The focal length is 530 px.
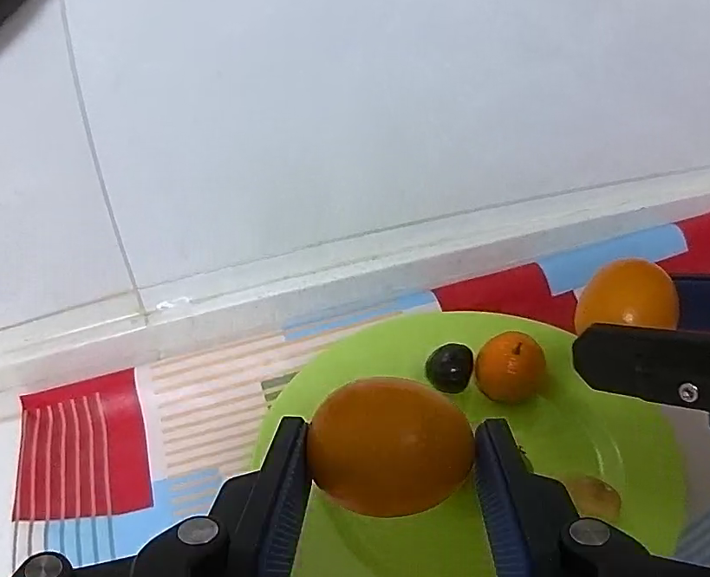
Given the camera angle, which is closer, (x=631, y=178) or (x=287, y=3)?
(x=287, y=3)

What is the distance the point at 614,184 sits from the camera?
1.288 ft

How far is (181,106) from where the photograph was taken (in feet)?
0.866

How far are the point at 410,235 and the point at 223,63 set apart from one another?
16.8cm

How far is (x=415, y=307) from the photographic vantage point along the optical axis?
1.148ft

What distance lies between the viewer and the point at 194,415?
0.300 m

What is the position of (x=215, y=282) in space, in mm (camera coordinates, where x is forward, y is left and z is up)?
(329, 88, 4)

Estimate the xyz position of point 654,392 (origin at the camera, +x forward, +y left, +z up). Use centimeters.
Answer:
(11.3, -7.2, -2.5)

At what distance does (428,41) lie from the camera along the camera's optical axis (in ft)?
0.937

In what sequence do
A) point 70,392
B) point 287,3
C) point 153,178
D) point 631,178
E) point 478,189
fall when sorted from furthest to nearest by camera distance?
point 631,178 > point 478,189 > point 70,392 > point 153,178 > point 287,3

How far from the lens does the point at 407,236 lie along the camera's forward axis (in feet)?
1.169

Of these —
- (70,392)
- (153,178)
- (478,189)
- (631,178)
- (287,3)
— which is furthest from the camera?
(631,178)

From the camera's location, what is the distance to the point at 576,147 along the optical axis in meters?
0.360

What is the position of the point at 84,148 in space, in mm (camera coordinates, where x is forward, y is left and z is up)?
(257, 149, 76)

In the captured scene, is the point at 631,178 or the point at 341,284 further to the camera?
the point at 631,178

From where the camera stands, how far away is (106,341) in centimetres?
30.9

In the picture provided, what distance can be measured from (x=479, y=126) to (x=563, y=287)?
0.133m

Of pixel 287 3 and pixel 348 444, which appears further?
pixel 287 3

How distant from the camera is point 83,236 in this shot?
284mm

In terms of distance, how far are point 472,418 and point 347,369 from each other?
77 millimetres

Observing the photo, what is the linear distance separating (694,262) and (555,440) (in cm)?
24.4

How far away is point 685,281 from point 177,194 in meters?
0.258

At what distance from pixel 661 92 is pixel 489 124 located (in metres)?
0.167
